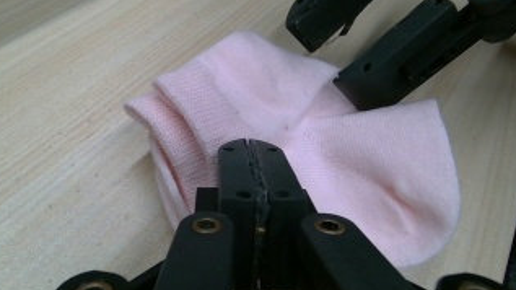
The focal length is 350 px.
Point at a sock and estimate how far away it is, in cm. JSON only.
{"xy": [368, 160], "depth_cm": 10.3}
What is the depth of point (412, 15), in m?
0.124
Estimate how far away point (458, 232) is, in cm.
13.0
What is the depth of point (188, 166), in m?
0.098
